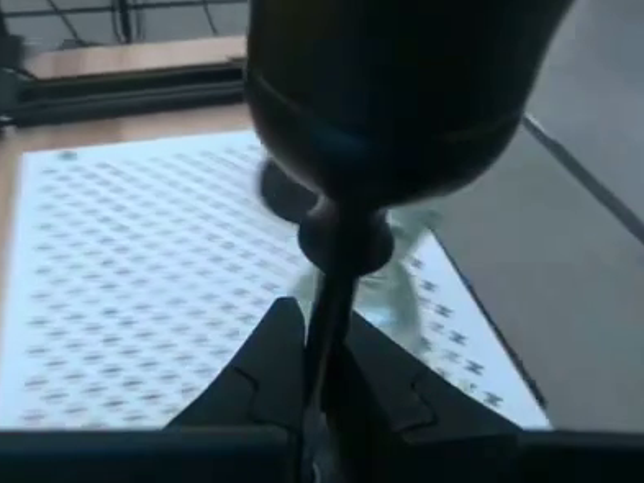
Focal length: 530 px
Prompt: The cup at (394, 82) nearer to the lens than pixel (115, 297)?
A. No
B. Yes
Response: B

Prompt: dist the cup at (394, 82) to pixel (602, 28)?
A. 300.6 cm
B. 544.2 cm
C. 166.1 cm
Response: A

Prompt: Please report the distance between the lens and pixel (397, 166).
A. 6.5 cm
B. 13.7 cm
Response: A

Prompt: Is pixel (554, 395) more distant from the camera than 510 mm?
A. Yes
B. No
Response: A

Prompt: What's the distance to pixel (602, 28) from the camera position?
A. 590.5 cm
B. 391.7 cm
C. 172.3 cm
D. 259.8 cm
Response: D

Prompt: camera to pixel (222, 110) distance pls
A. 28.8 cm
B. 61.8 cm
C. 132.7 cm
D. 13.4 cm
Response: B

